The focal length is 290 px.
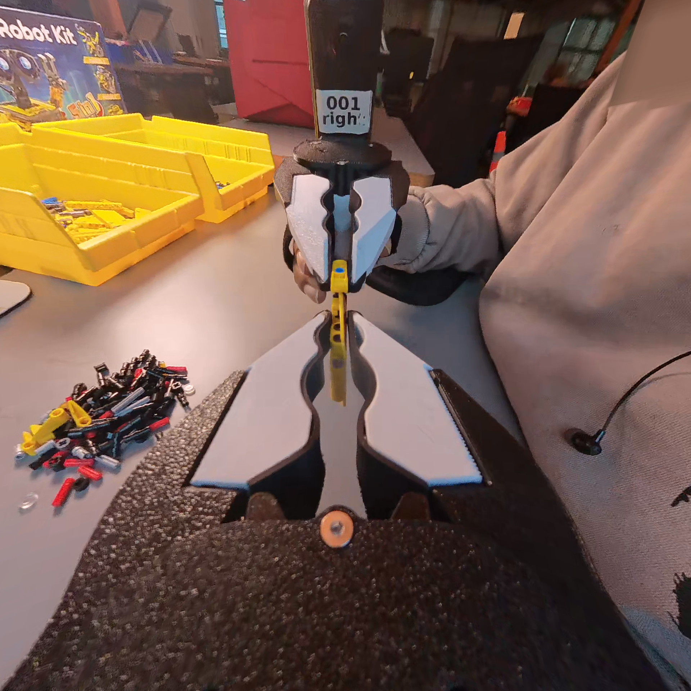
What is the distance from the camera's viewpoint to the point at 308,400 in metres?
0.085

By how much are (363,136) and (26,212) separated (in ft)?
1.025

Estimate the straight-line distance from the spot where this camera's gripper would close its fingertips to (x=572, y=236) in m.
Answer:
0.200

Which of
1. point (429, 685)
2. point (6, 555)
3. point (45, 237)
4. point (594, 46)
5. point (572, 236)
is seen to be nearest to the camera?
point (429, 685)

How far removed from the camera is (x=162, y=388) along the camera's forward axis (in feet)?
0.758

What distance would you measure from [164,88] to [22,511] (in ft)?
3.091

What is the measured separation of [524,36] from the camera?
2.723 ft

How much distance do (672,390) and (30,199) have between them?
480 millimetres

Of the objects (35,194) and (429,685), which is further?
(35,194)

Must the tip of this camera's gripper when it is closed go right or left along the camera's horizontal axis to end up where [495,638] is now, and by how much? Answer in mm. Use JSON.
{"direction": "right", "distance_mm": 21}

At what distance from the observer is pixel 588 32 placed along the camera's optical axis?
14.022 ft

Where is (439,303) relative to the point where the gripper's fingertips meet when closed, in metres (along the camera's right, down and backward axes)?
(0.121, -0.039, -0.219)

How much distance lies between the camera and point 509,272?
11.31 inches

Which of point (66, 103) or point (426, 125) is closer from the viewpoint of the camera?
point (66, 103)

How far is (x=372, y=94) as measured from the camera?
202mm

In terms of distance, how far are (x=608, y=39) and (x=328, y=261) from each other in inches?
282.07

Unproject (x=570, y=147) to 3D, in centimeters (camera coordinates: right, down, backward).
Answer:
(20.8, -18.3, -26.7)

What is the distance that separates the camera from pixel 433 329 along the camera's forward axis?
333mm

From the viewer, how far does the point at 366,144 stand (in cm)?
22.1

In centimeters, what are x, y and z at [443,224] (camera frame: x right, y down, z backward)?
(11.4, -14.0, -33.5)

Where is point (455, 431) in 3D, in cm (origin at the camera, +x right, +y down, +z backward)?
(2.9, 2.3, -7.6)

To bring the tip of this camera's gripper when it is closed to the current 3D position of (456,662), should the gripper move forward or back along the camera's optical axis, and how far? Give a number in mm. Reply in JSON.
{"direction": "back", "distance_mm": 114}

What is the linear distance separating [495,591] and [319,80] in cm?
26.5

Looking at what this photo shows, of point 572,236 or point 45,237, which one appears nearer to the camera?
point 572,236

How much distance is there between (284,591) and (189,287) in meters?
0.368

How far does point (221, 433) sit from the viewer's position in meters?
0.074

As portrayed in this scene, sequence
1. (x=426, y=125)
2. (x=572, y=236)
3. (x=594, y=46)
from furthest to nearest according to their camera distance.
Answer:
(x=594, y=46)
(x=426, y=125)
(x=572, y=236)
